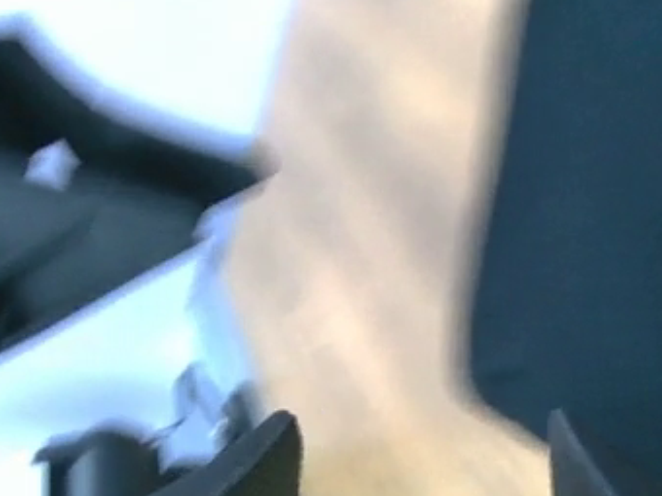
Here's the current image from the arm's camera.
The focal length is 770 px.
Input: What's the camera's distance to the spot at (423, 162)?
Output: It's roughly 39.6 cm from the lens.
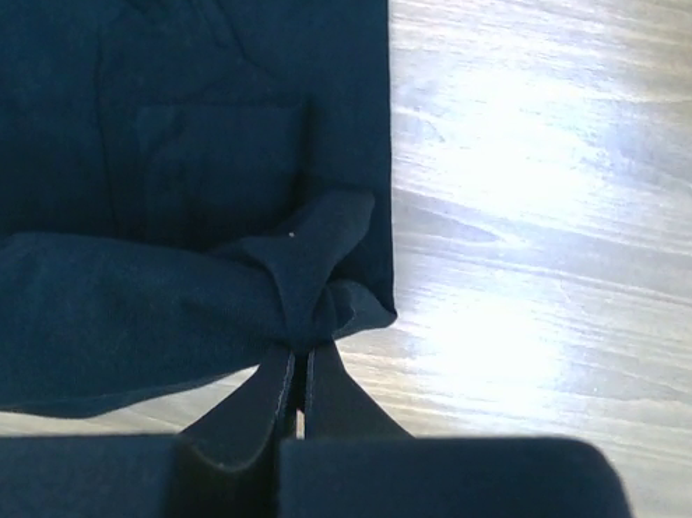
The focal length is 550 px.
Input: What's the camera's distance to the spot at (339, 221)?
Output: It's roughly 26.9 cm from the lens.
